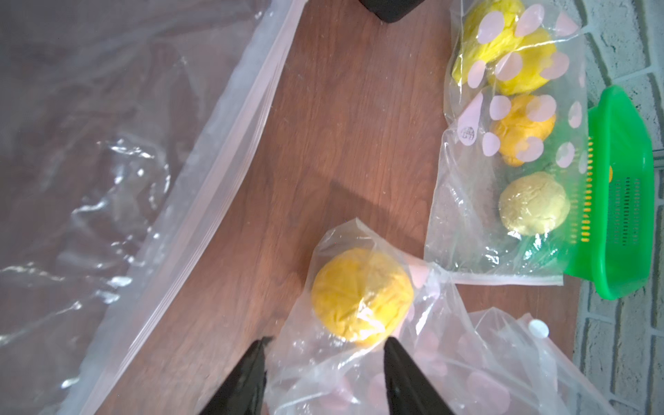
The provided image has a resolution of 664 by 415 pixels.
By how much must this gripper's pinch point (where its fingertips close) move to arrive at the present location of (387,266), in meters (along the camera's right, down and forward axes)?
(0.041, -0.016, 0.065)

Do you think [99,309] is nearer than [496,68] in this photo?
Yes

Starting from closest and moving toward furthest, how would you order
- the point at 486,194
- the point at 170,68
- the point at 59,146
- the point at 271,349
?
the point at 59,146 → the point at 170,68 → the point at 271,349 → the point at 486,194

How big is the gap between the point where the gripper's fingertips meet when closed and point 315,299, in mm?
62

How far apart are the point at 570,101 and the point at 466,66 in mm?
118

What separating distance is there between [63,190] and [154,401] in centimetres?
12.0

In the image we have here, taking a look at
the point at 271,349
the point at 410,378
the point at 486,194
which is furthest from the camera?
the point at 486,194

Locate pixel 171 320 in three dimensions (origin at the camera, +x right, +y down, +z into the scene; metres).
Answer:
(-0.094, 0.060, 0.139)

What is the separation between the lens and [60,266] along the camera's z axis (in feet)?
0.37

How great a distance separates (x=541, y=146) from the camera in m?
0.26

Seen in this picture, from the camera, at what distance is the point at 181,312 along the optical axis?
142mm

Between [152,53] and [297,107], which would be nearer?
[152,53]

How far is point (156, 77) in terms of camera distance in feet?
0.43

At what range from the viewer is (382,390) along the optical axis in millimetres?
205

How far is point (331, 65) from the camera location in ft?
0.64

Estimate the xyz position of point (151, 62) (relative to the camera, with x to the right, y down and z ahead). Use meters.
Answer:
(-0.100, -0.080, 0.131)

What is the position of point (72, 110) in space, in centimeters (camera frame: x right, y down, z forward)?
(-12.7, -4.8, 11.5)

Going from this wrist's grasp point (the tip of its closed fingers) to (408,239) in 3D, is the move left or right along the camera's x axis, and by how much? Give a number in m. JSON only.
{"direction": "right", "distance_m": 0.085}

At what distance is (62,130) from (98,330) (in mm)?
97

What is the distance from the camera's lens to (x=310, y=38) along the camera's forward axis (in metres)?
0.18

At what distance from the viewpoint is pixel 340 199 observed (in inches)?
7.87

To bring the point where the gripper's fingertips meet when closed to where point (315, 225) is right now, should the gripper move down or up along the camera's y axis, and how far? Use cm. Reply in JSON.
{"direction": "up", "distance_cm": 4.1}

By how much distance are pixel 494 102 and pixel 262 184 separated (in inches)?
11.59

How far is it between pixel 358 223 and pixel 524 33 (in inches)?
10.14

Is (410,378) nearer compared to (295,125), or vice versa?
(410,378)

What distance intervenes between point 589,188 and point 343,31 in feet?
1.17

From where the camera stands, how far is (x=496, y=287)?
0.34 metres
